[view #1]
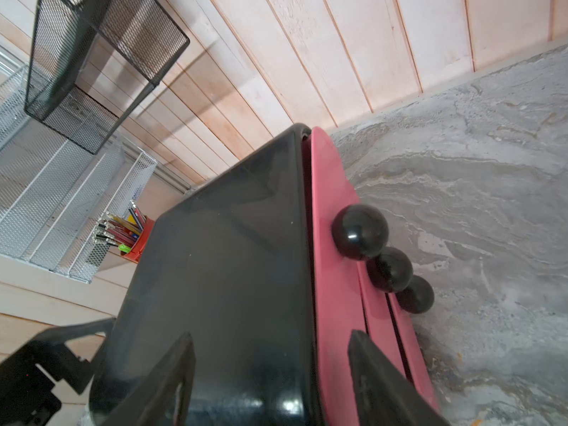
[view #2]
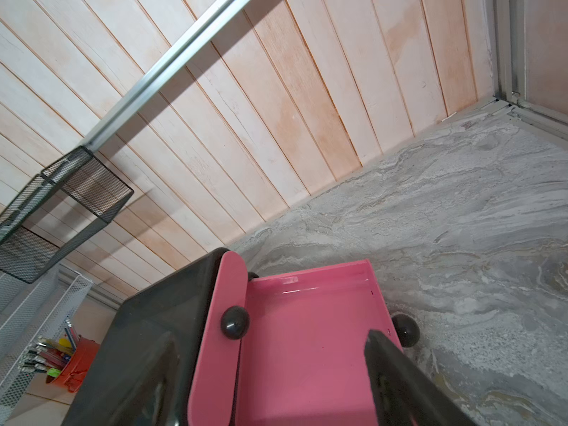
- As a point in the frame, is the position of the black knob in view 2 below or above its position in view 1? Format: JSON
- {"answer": "below"}
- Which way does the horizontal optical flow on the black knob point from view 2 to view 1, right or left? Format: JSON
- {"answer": "right"}
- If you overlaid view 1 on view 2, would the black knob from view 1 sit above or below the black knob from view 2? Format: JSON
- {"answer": "above"}
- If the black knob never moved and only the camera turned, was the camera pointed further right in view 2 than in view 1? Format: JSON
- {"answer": "yes"}
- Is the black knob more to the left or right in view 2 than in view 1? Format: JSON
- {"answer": "left"}
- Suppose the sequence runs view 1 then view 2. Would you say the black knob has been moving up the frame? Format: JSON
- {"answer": "no"}
